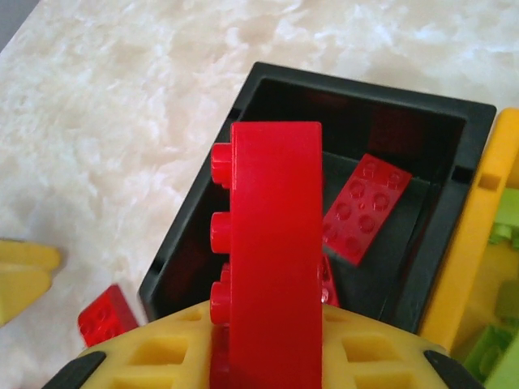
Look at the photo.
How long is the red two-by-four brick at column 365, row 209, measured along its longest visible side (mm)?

Roughly 64 mm

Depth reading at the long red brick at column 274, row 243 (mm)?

Roughly 63 mm

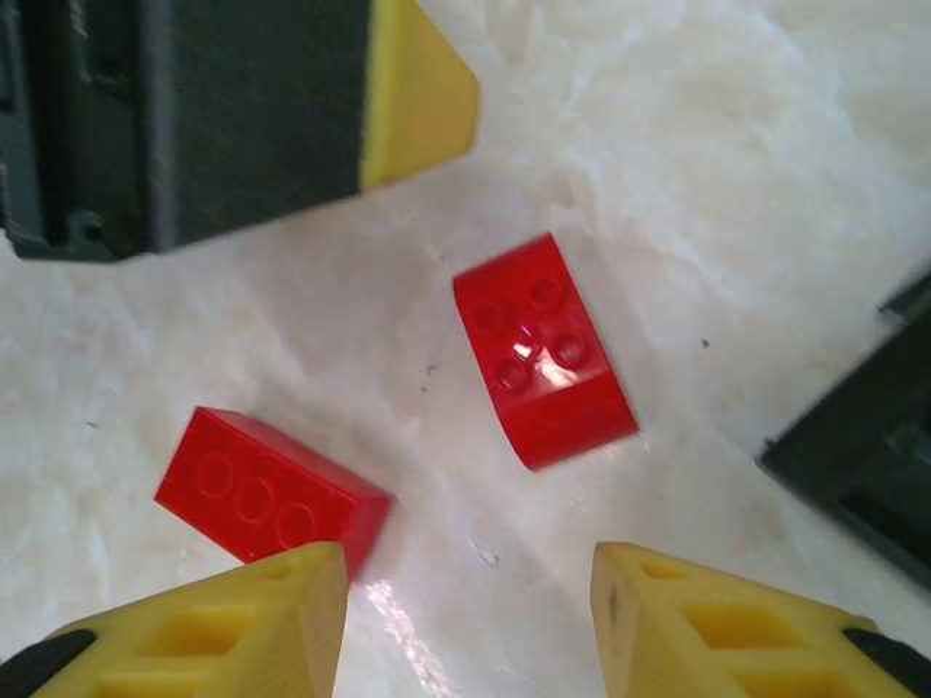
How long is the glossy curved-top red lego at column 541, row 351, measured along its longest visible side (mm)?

Roughly 58 mm

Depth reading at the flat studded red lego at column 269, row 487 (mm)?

Roughly 163 mm

